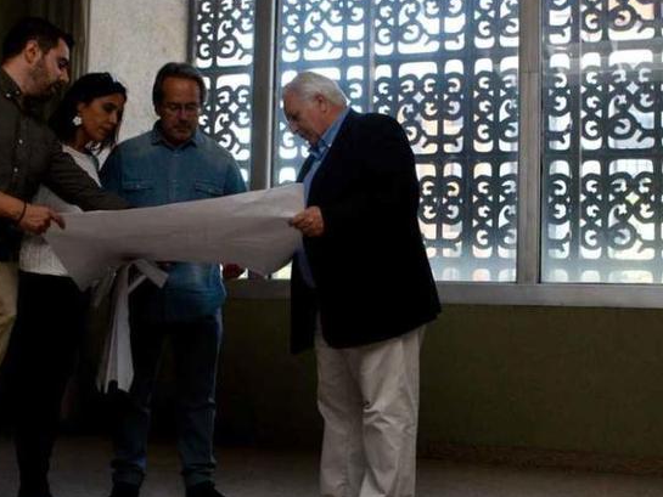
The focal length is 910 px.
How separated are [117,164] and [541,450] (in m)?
2.01

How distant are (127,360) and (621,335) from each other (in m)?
1.95

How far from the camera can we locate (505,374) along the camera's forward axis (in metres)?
3.68

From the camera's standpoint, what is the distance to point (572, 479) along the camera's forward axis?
3.36m

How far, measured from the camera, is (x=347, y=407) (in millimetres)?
2581

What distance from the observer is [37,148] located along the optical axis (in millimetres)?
2254

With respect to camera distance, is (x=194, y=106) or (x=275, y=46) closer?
(x=194, y=106)

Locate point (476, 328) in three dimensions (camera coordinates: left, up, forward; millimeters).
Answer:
(-596, -330, 3727)

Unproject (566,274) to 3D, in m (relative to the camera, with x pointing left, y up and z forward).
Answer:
(-0.95, -0.10, 3.66)

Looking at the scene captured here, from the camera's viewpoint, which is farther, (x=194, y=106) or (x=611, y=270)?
(x=611, y=270)

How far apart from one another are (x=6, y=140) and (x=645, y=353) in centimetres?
248

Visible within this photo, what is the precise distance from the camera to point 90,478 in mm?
3205

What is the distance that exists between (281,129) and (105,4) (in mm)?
1130

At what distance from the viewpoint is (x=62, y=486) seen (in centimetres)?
305

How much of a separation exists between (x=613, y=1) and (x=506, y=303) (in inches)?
50.7

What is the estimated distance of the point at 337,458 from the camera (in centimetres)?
260

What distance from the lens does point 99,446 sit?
3.88 m

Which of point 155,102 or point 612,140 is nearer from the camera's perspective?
point 155,102

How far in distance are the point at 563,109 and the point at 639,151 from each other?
344 mm

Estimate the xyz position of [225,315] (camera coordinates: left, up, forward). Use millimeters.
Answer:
(475, -301, 4085)

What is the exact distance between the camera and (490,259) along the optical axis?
3.76 metres
